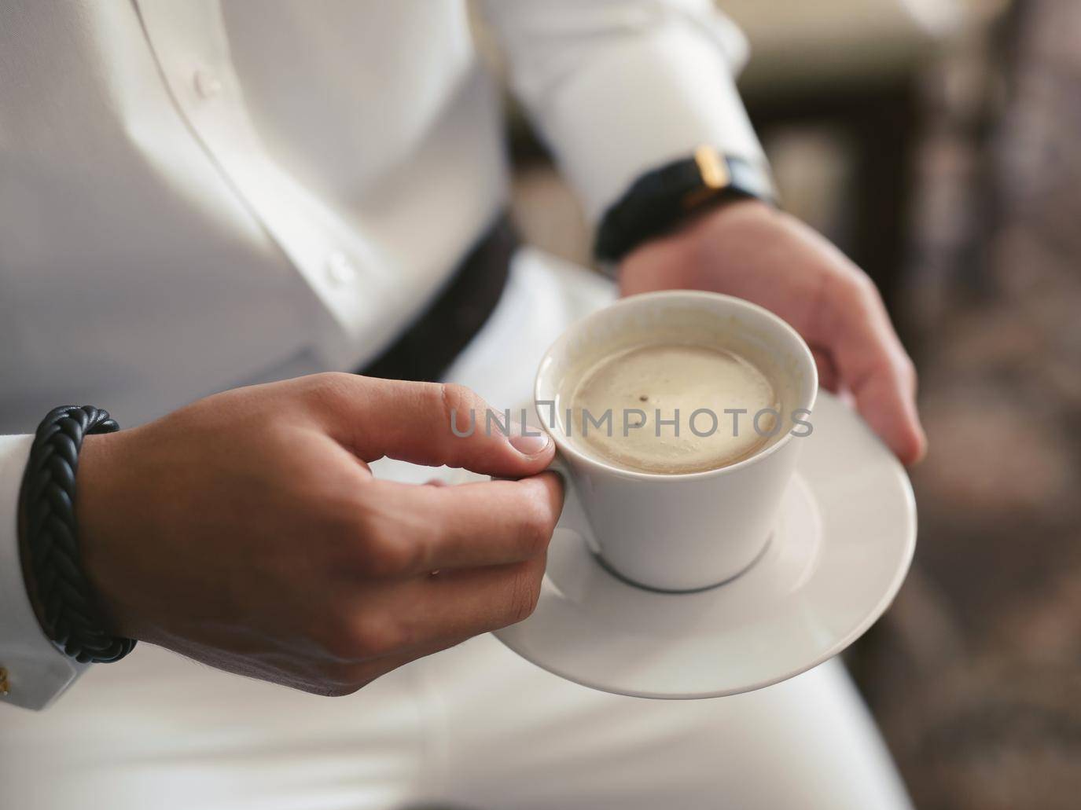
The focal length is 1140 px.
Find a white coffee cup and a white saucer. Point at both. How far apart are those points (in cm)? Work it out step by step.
White coffee cup: pixel (679, 503), depth ≈ 32.4 cm
White saucer: pixel (751, 609), depth ≈ 34.9 cm
Offset in the image plane ≈ 4.1 cm
Depth offset = 34.9 - 32.4 = 2.5 cm
Straight-line distance = sqrt(offset in the image plane^2 + depth offset^2) = sqrt(4.1^2 + 2.5^2) = 4.8 cm
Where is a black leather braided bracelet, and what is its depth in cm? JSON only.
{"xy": [62, 538], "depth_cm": 29.7}
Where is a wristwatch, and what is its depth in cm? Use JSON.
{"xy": [677, 199], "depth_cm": 44.3}
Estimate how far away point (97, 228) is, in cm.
35.3
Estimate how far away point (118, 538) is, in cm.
29.7
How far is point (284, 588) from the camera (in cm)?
29.0
